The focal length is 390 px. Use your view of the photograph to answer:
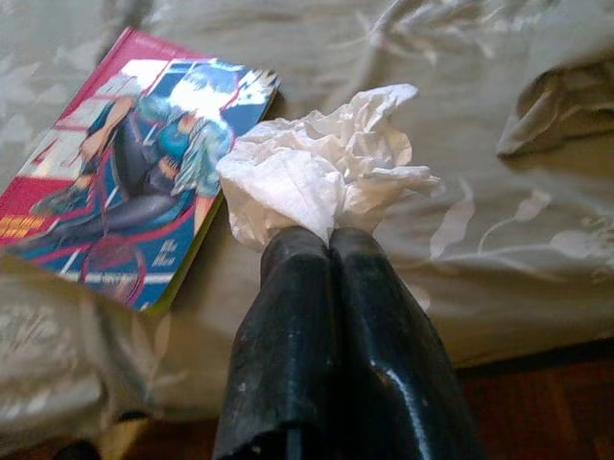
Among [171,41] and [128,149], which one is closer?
[128,149]

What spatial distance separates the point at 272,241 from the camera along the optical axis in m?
0.088

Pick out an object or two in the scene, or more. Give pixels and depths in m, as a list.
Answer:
- crumpled white tissue (322, 176): 0.114 m

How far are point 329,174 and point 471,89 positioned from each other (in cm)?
23.4

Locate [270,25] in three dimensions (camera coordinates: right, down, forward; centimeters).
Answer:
(-3.4, -16.4, 30.5)

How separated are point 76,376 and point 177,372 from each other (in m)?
0.062

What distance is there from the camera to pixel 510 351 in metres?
0.278

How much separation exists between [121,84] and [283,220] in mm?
234

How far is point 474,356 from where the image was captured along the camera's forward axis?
0.275 m

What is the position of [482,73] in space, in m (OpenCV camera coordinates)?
(0.134, -0.123, 0.298)

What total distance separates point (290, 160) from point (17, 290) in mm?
220

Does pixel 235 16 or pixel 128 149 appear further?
pixel 235 16

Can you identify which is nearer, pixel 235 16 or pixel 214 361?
pixel 214 361

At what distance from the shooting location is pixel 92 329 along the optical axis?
239mm

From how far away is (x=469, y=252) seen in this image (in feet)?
0.851

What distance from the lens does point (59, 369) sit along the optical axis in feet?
0.781

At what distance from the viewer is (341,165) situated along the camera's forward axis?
12.1cm

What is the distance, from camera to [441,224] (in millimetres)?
263
